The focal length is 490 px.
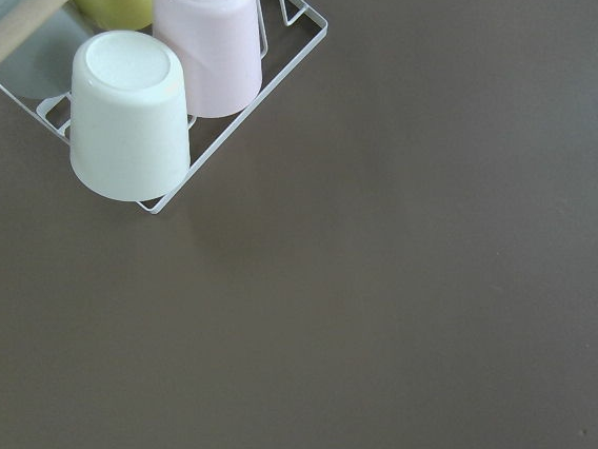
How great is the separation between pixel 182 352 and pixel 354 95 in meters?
0.26

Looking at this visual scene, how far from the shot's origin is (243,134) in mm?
425

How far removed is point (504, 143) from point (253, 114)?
0.736 feet

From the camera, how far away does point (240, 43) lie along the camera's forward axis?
0.30 metres

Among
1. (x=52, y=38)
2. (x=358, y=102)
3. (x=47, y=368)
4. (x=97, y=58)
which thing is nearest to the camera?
(x=97, y=58)

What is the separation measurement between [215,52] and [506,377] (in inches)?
13.21

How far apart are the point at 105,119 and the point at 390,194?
240 mm

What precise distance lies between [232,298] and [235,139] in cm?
13.5

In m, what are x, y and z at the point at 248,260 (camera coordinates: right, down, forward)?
(-0.041, 0.030, 0.407)

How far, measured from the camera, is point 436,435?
0.39 metres

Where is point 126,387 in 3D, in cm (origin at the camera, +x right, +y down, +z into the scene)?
(-13.5, 12.8, 38.6)

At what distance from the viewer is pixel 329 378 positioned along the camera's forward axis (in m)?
0.39

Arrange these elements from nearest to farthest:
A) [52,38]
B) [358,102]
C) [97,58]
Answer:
[97,58] → [52,38] → [358,102]

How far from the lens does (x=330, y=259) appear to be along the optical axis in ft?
1.34

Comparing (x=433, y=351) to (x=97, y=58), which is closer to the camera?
(x=97, y=58)

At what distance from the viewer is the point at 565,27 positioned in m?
0.46

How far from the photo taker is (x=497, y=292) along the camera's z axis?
0.41 m

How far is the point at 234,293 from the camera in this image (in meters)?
0.40

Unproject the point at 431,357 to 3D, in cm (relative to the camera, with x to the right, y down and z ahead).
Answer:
(10.9, 11.0, 39.9)

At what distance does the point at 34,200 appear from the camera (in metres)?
0.41

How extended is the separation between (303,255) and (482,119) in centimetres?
20.2

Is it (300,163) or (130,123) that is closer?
(130,123)

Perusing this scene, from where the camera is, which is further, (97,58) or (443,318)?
(443,318)
